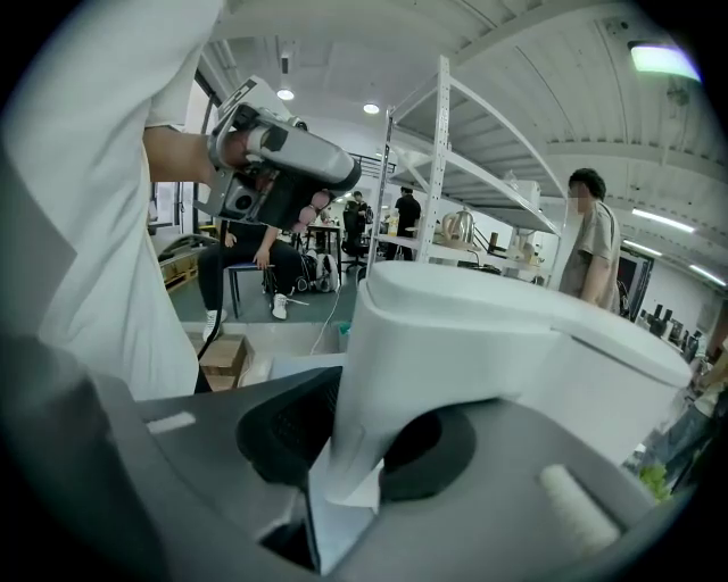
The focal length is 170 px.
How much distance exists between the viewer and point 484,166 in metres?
1.250

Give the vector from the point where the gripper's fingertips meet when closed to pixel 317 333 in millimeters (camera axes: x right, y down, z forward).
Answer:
(-347, 336, 1276)

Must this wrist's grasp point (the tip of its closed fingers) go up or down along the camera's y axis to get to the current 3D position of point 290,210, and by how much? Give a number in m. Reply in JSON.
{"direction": "up", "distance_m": 0.133}

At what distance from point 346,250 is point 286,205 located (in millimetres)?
2725

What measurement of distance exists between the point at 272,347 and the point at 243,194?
144.7cm

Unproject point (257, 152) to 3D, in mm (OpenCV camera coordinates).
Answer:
(-90, -117, 115)

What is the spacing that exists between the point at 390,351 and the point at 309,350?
151.0 centimetres

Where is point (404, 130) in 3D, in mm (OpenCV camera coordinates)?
(322, -1157, 996)

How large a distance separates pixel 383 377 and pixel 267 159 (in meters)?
0.173

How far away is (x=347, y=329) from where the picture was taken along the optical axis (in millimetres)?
1406

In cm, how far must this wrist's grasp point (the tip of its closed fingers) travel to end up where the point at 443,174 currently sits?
79.7

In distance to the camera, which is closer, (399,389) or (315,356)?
(399,389)

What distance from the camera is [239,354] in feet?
3.529

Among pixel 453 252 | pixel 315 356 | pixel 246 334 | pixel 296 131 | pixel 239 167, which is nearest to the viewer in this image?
pixel 296 131

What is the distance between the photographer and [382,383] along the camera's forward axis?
0.062 meters

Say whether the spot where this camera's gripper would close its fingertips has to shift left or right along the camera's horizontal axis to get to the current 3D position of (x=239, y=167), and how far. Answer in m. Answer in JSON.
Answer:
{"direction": "left", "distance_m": 0.122}

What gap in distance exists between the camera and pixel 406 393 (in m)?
0.061

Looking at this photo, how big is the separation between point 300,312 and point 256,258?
1.962ft

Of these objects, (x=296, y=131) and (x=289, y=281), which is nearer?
(x=296, y=131)

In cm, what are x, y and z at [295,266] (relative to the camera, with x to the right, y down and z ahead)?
(-54.9, -17.0, 139.2)

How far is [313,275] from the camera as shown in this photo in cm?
193.2

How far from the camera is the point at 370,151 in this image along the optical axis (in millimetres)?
5813

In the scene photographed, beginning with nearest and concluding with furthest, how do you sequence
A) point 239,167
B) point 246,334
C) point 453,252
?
point 239,167 < point 453,252 < point 246,334

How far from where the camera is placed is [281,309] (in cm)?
136.9

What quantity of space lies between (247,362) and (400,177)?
70.33 inches

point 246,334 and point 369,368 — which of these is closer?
point 369,368

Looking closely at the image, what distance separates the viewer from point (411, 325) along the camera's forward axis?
0.197 feet
